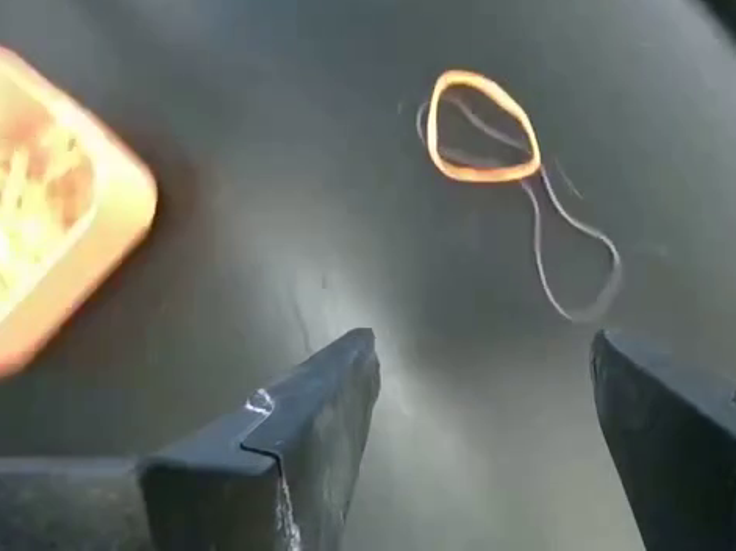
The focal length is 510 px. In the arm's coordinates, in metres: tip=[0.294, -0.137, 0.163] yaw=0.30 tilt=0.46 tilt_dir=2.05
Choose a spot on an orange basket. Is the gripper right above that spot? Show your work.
Orange basket: at (49, 183)
Where the gripper would land: (492, 331)
Offset right in the image ≈ -0.240 m
Offset up in the image ≈ 0.080 m
Image right, in the arm's axes = (cos(yaw), sin(yaw)) = (cos(0.30), sin(0.30)) = (0.955, 0.296)
Image up, in the arm's axes = (-sin(yaw), cos(yaw)) = (-0.296, 0.955)
Move = offset right × image right + offset up × image up = -0.240 × (0.955, 0.296) + 0.080 × (-0.296, 0.955) = (-0.253, 0.005) m
New position = tip + move = (0.294, -0.137) + (-0.253, 0.005) = (0.041, -0.132) m
Distance to move = √((-0.253)² + 0.005²) = 0.253 m
Lined up (within 0.02 m)? 0.253 ≥ 0.02, so no
